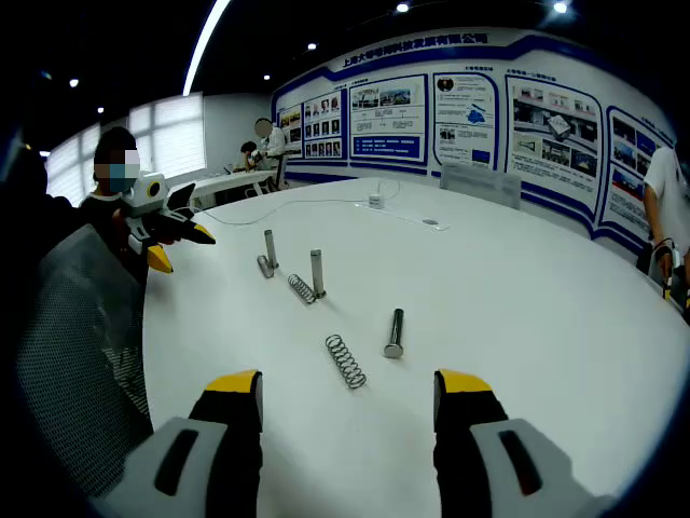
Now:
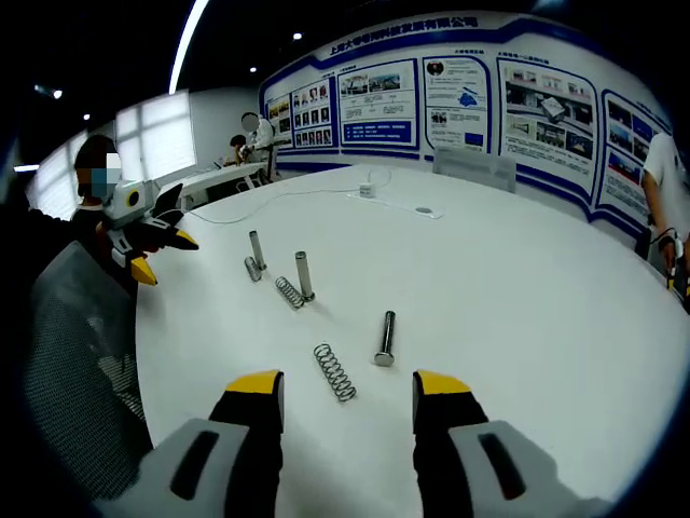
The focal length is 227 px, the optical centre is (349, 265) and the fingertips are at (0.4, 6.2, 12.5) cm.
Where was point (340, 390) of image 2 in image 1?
[350, 377]
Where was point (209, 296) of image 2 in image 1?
[220, 290]
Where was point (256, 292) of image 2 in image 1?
[267, 288]
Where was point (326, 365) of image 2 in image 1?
[337, 354]
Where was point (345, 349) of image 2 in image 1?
[355, 341]
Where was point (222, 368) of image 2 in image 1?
[230, 359]
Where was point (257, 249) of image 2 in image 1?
[270, 248]
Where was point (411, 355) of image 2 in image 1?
[418, 349]
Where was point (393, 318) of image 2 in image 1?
[401, 315]
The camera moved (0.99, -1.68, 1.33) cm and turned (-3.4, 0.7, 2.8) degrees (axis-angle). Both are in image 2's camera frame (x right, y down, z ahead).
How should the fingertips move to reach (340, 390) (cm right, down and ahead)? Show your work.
In image 1: (350, 377)
Lens distortion: too large to triangulate
Depth: about 15.9 cm
Right of the camera: about -0.8 cm
Down from the camera: about 9.7 cm
Offset = (right, down, depth) - fingertips = (-0.8, 9.7, 15.9) - (0.4, 6.2, 12.5) = (-1.2, 3.5, 3.4) cm
Would closing now pinch that exact spot? no
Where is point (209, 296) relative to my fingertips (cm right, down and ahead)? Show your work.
In image 1: (220, 290)
Lens distortion: too large to triangulate
Depth: about 26.5 cm
Right of the camera: about -19.0 cm
Down from the camera: about 4.2 cm
Offset = (right, down, depth) - fingertips = (-19.0, 4.2, 26.5) - (0.4, 6.2, 12.5) = (-19.4, -2.0, 14.0) cm
Would closing now pinch that exact spot? no
